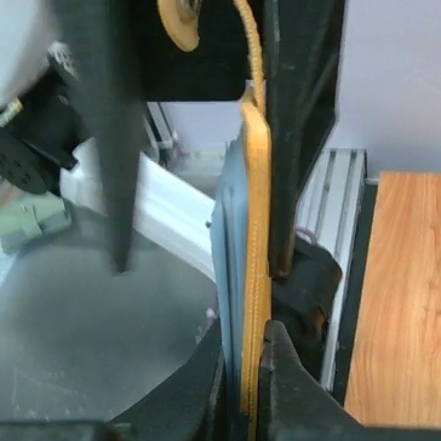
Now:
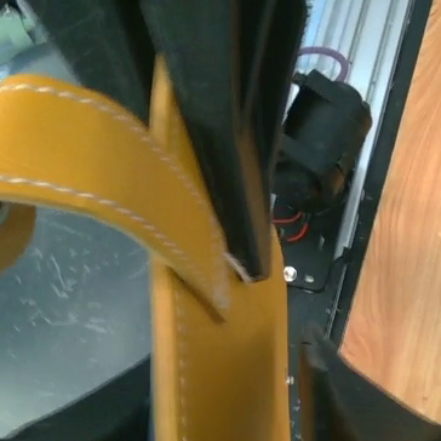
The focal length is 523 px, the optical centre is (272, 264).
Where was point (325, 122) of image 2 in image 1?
[307, 272]
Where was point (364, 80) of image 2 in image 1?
[329, 251]
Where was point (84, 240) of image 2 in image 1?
[79, 399]
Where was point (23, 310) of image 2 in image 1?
out of view
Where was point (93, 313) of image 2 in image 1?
out of view
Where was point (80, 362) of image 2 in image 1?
out of view
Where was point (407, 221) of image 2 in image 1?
[379, 363]
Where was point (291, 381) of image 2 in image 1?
out of view
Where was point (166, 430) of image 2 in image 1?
moved
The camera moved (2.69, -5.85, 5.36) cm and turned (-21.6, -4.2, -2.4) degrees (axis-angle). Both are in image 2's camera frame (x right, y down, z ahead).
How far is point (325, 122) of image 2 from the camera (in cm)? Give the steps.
Match in image 1: (307, 272)
Lens distortion: small
With the camera's turn undone = (307, 272) rotated by (21.6, 4.2, 2.4) degrees = (354, 68)
Shift in y = 68 - 122 = -54 px
Pixels from centre = 68 - 264 = -196 px
Depth = (focal length * move down - pixels from centre * move ahead) / shift = (523 * (-5.85) - (-196) * 5.36) / (-54) = (-3059.55 - (-1050.56)) / (-54) = -2008.99 / (-54) = 37.2 cm
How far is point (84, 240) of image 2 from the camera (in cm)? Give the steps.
Match in image 1: (79, 399)
Lens distortion: small
With the camera's turn undone = (79, 399) rotated by (21.6, 4.2, 2.4) degrees = (124, 191)
Shift in y = 191 - 240 = -49 px
Pixels from centre = 191 - 264 = -73 px
Depth = (focal length * move down - pixels from centre * move ahead) / shift = (523 * (-5.85) - (-73) * 5.36) / (-49) = (-3059.55 - (-391.28)) / (-49) = -2668.27 / (-49) = 54.5 cm
